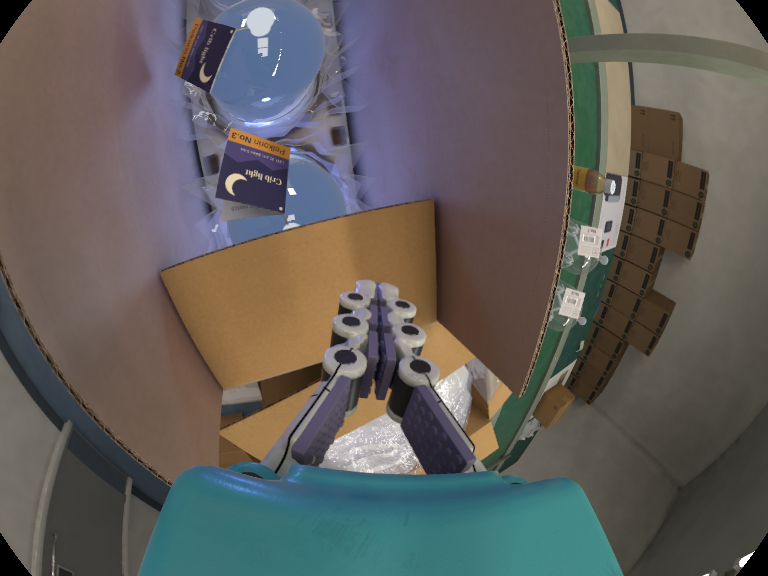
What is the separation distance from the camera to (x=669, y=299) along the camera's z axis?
186.2 cm

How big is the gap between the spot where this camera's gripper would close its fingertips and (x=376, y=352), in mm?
53

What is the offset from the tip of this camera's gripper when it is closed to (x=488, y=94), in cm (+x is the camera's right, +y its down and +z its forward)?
(7.0, -13.3, -1.7)

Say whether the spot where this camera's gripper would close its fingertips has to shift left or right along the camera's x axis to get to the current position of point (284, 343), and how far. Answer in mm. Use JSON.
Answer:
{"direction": "left", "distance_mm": 85}

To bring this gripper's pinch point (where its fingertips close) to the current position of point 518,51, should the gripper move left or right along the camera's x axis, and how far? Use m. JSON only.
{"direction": "right", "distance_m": 0.079}

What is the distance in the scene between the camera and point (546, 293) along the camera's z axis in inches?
5.77

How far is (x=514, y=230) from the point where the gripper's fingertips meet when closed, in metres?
0.101

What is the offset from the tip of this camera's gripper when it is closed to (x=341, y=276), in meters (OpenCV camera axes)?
(-0.030, -0.023, 0.079)

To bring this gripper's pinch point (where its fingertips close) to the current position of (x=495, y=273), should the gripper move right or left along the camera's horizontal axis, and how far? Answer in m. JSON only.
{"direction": "right", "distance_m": 0.086}

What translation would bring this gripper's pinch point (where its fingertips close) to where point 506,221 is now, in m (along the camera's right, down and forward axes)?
(0.084, -0.056, 0.013)

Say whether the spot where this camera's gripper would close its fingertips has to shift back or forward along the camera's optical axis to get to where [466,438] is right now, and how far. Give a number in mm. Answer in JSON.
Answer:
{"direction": "back", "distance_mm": 83}

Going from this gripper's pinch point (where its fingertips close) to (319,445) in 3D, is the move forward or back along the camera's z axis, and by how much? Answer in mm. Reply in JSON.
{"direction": "back", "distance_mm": 87}

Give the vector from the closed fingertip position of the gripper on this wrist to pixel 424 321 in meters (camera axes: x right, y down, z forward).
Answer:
(0.048, 0.023, 0.140)

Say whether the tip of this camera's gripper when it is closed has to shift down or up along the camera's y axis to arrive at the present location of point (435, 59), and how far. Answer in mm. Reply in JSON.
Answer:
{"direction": "up", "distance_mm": 188}

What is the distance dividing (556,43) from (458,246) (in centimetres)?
16.9

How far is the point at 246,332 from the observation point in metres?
0.214

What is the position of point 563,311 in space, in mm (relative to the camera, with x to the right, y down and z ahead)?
(471, 62, 612)

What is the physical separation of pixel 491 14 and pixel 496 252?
0.532ft

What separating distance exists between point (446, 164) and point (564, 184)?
106 mm

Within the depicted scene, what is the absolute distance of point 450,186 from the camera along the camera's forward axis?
20.4 centimetres
